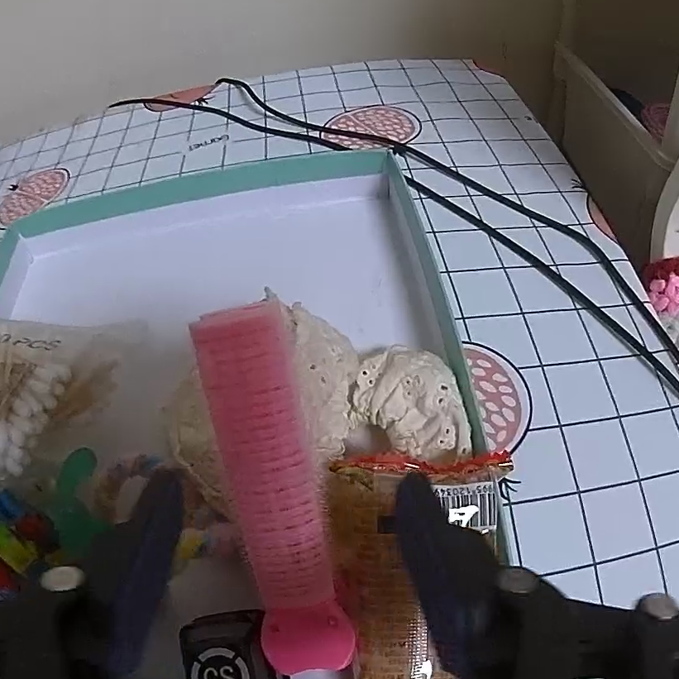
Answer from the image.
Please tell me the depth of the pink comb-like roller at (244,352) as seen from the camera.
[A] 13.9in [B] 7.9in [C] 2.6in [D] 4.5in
[D] 4.5in
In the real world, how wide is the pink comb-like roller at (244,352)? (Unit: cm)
2.2cm
